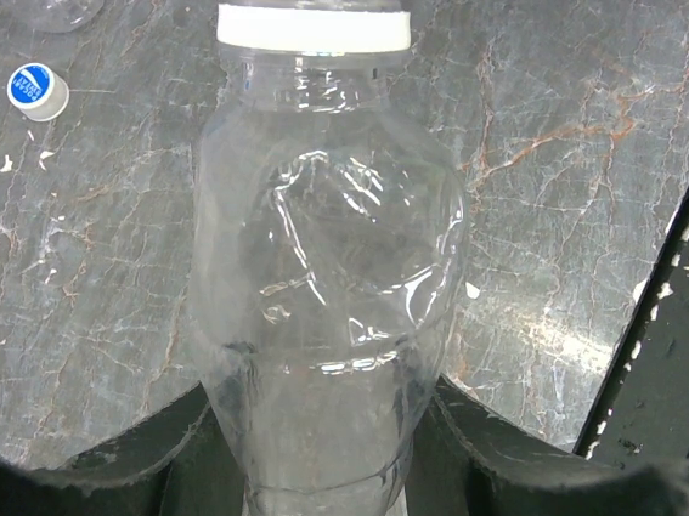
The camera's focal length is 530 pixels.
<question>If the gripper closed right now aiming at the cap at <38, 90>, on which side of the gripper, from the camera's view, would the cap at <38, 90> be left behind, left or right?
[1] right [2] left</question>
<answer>2</answer>
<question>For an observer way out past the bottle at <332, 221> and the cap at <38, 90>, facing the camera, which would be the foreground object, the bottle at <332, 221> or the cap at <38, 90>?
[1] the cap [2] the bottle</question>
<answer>1</answer>
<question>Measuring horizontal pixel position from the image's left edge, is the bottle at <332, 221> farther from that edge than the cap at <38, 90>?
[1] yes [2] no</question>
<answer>1</answer>
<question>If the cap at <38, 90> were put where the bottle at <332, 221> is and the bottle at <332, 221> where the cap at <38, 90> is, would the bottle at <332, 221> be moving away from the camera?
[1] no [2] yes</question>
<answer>2</answer>
